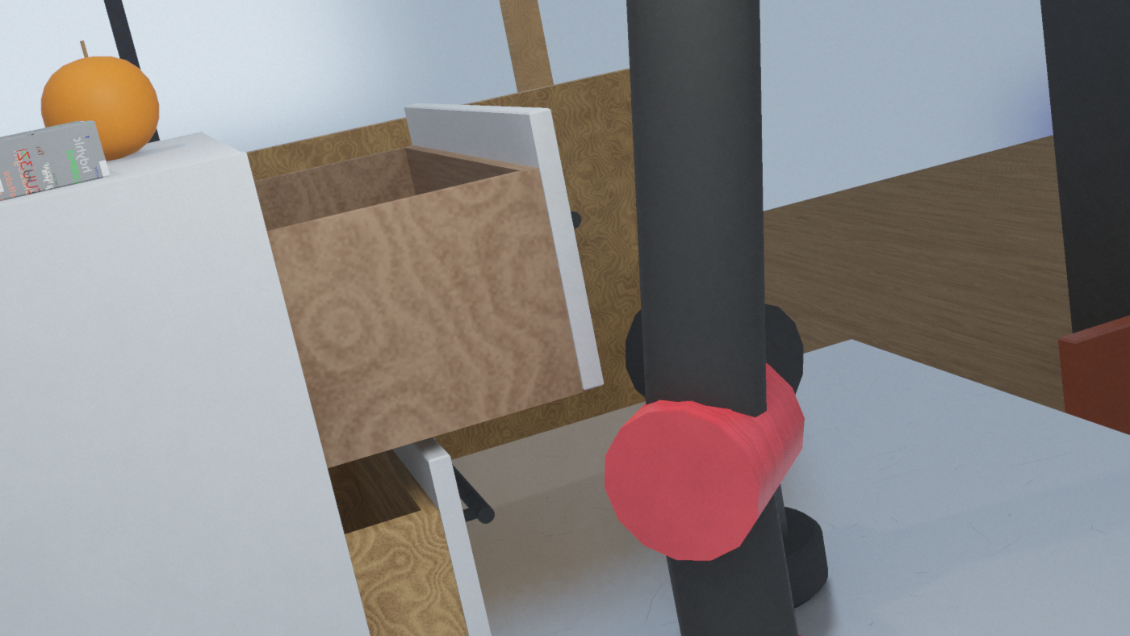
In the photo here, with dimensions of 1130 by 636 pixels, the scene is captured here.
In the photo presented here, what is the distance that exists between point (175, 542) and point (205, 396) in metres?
0.074

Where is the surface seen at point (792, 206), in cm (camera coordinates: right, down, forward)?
(107.6, -53.0, 590.2)

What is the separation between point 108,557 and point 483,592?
1.065 ft

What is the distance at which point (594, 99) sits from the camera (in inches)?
53.59

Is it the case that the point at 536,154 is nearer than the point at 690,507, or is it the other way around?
the point at 690,507

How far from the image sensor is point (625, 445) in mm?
577

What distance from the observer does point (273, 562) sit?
62.6cm

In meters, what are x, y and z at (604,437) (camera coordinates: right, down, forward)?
(0.035, 0.108, 1.125)

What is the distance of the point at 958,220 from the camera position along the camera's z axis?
16.252ft

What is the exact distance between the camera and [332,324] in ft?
2.071

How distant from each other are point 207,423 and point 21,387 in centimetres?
8.5

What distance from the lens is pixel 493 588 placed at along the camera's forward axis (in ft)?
2.859

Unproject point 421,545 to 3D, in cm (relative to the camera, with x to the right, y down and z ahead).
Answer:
(-7.7, 12.2, 66.7)

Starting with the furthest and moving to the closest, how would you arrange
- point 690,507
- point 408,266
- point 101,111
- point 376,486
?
1. point 376,486
2. point 101,111
3. point 408,266
4. point 690,507

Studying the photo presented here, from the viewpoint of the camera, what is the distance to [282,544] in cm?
62.5

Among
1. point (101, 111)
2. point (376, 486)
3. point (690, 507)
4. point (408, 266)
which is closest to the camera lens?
point (690, 507)

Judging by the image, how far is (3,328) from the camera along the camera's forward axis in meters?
0.565

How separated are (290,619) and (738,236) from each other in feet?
0.982

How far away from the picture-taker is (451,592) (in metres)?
0.678

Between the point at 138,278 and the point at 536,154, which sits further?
the point at 536,154

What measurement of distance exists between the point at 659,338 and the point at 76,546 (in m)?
0.294

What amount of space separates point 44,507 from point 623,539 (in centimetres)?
43.9

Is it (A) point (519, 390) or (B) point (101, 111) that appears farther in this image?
(B) point (101, 111)
